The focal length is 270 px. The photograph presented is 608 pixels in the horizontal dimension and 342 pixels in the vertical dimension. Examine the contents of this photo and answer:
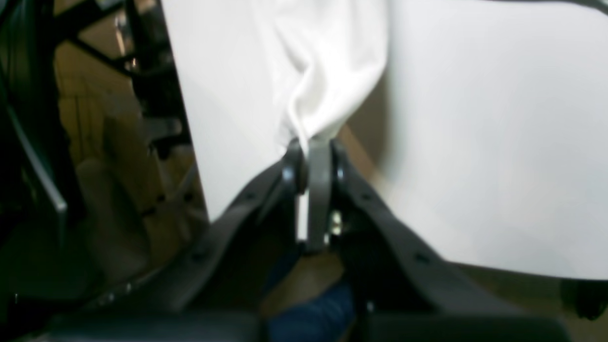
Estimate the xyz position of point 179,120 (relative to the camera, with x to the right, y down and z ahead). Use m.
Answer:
(-0.464, -0.189, 1.003)

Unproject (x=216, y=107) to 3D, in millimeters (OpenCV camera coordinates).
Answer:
(-101, -73, 310)

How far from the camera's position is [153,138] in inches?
40.48

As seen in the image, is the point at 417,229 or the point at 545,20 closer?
the point at 545,20

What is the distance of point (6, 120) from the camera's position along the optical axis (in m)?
0.494

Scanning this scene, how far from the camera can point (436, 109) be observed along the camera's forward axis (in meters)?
0.185

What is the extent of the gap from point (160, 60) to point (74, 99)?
1.516m

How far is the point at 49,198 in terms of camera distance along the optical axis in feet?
1.328

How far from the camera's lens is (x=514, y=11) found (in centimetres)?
15.0

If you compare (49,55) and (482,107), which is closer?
(482,107)

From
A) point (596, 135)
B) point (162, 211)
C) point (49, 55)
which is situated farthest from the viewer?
point (162, 211)

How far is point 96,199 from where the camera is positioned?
1.066m

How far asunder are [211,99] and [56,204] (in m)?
0.304

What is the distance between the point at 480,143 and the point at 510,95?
0.033m

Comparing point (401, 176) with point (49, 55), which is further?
point (49, 55)

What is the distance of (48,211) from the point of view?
420mm

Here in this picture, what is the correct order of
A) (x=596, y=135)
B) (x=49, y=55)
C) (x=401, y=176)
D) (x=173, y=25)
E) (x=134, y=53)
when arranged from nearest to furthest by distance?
(x=596, y=135)
(x=401, y=176)
(x=173, y=25)
(x=49, y=55)
(x=134, y=53)

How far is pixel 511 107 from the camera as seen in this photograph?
161 millimetres

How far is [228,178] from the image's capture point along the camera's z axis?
13.00 inches

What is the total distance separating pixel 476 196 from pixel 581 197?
5.4 centimetres

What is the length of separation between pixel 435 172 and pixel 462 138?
0.030m

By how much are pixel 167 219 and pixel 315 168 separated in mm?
1731

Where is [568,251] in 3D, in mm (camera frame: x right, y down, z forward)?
(164, 50, 159)
